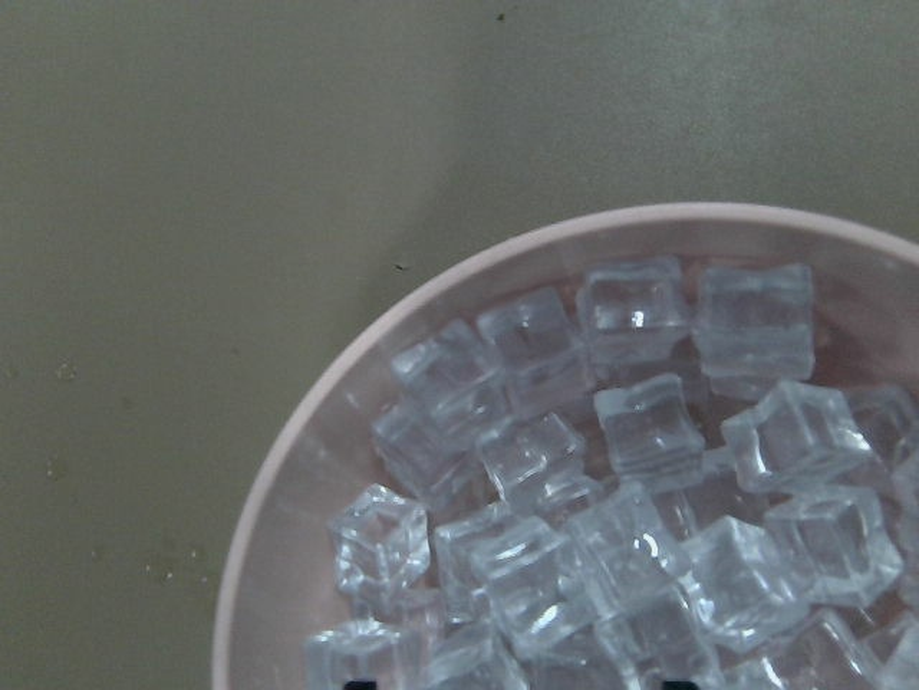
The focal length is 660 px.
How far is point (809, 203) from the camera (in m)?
0.223
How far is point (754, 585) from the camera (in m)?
0.164
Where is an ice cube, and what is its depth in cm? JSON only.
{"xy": [655, 446], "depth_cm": 17.1}
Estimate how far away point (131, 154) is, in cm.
25.7
